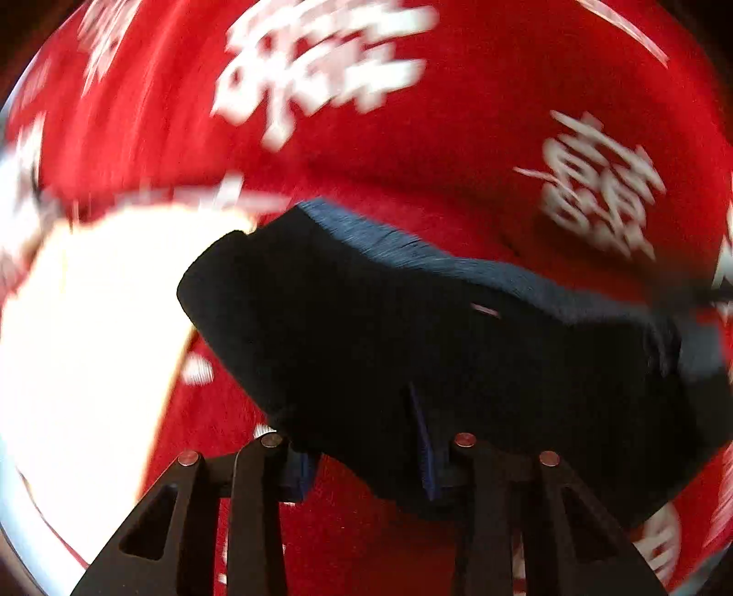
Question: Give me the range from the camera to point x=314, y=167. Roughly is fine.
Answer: 258 millimetres

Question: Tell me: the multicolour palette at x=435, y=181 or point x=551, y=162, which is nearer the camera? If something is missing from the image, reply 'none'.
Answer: none

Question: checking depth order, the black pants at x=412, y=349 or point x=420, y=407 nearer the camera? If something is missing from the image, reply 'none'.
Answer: Point x=420, y=407

